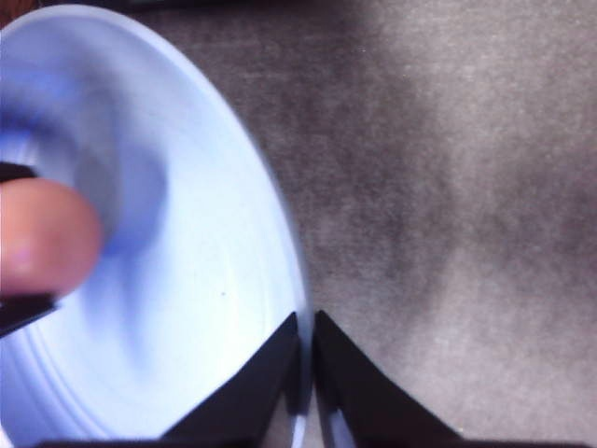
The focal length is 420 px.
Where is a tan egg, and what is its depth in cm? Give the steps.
Pixel: (50, 228)
Endpoints: (50, 181), (50, 292)
Size in pixels = 292 − 181 = 111 px
Actual size ≈ 4.1 cm
Distance = focal length × actual size / size in pixels = 420 × 4.1 / 111 = 15.5 cm
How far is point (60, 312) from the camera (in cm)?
18.5
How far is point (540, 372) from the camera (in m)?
0.136
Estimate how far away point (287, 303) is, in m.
0.133
